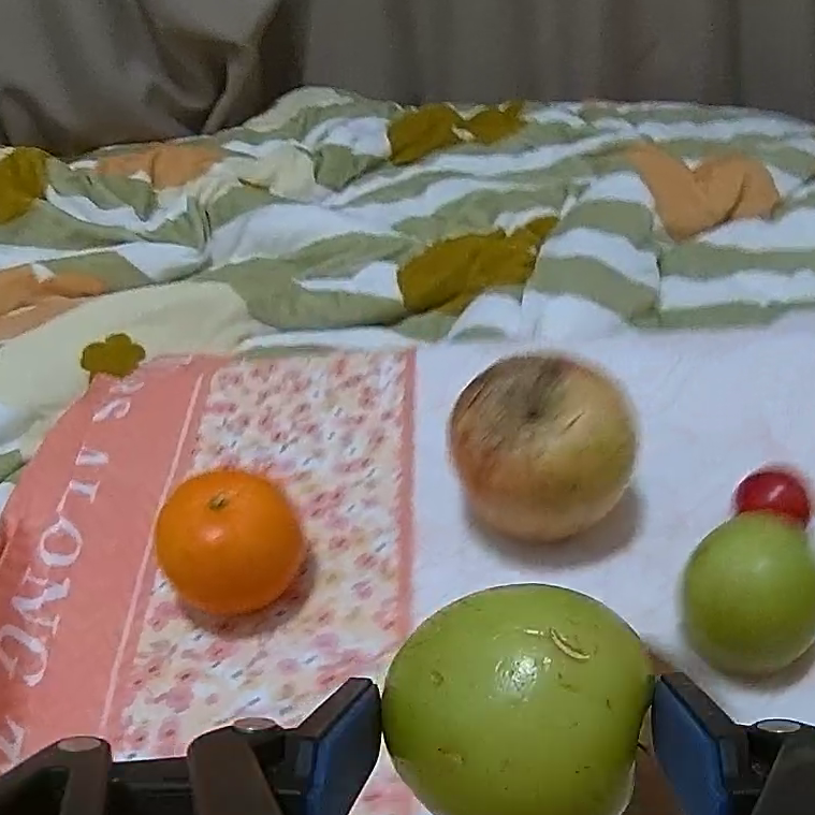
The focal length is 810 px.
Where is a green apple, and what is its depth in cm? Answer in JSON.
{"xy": [515, 715], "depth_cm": 13.0}
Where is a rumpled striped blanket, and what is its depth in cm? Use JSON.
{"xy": [413, 227], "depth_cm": 91.5}
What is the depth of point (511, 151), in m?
1.08
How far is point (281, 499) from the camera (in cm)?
29.1
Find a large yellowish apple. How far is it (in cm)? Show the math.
Pixel: (542, 447)
Edges: (538, 354), (548, 544)
Apparent size = sqrt((548 - 538)^2 + (544 - 354)^2) = 190 px
Physical size ≈ 7.2 cm
Depth = focal length * physical size / apparent size = 810 * 7.2 / 190 = 30.7 cm
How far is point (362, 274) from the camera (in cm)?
80.9
